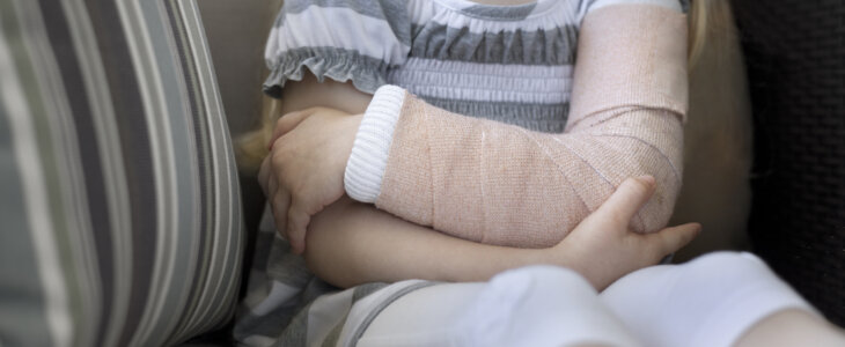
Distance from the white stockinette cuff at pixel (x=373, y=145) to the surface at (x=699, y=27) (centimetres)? About 28.8cm.
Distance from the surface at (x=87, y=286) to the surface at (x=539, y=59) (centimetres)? About 36.7cm.
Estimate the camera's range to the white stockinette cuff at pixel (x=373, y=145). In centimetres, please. 47.0cm.
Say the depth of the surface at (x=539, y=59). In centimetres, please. The surface at (x=539, y=59) sits about 58.9cm away.
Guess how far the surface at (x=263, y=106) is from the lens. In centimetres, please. I'd say 65.8cm.
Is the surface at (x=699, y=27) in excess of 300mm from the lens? Yes.
